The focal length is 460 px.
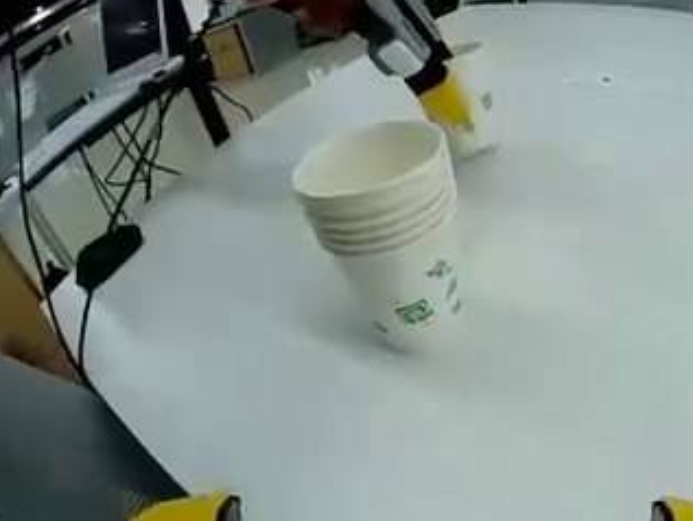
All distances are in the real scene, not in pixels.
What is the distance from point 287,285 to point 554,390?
0.701 ft

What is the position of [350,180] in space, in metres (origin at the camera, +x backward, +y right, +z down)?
(-0.246, 0.002, -0.043)

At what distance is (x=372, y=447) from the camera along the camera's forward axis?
0.23 m

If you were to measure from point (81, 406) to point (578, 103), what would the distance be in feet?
1.89

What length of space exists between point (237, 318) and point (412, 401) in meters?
0.16

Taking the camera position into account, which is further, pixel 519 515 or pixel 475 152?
pixel 475 152

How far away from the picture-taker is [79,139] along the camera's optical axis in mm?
489

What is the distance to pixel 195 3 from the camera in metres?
4.72

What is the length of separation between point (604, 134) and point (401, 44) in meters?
0.23

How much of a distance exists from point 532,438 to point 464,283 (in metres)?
0.12

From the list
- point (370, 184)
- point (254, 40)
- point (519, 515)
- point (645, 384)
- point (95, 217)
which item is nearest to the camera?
point (519, 515)

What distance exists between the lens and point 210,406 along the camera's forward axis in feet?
0.94

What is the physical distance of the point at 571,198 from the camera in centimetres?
32.5

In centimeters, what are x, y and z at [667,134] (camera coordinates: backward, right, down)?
(-35.5, 30.4, -12.9)

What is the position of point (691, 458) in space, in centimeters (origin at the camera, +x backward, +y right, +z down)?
(-15.2, 15.4, 9.2)

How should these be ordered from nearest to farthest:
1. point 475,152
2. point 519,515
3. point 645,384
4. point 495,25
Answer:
point 519,515 → point 645,384 → point 475,152 → point 495,25

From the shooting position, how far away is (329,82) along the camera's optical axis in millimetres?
787

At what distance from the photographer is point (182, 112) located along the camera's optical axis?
3.97 meters

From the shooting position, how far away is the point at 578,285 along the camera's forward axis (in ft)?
0.85

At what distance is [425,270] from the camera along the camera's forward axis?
218 millimetres

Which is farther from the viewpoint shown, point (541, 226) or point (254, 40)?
point (254, 40)

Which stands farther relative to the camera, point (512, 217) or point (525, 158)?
point (525, 158)

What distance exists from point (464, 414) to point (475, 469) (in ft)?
0.11
